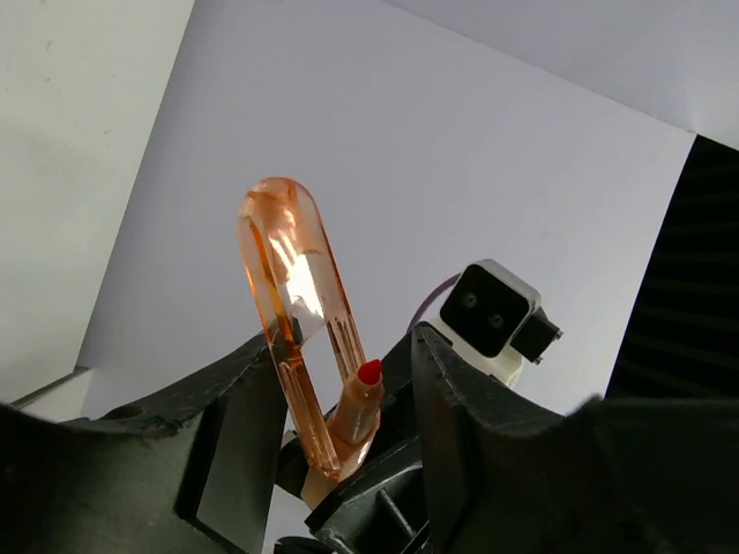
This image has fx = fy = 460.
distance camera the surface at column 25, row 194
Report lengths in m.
0.423 metres.
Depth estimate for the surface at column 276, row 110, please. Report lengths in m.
0.723 metres.
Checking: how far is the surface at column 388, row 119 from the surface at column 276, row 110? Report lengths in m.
0.182 metres.
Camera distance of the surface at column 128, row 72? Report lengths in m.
0.538 metres.
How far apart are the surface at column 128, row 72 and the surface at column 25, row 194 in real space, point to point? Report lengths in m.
0.207 metres.
